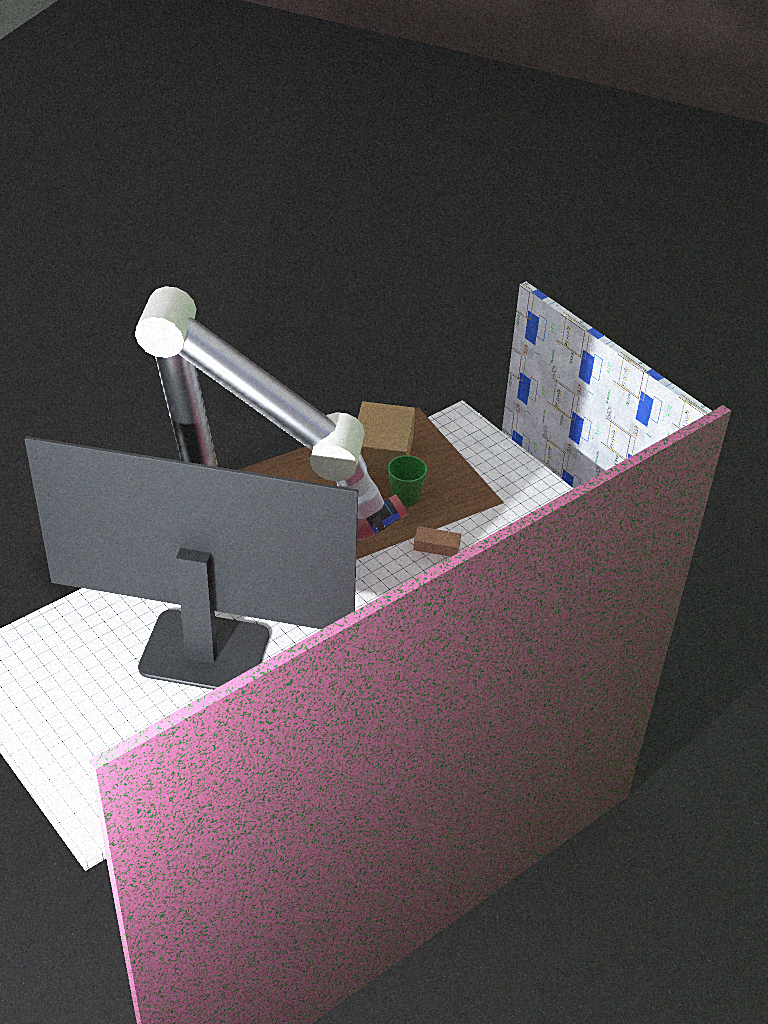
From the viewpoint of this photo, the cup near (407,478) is 9.8 feet away.
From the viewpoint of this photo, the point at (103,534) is 8.2 feet away.
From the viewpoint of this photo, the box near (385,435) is 9.9 feet away.
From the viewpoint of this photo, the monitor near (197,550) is 8.1 feet away.
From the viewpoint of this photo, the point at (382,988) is 9.9 feet away.
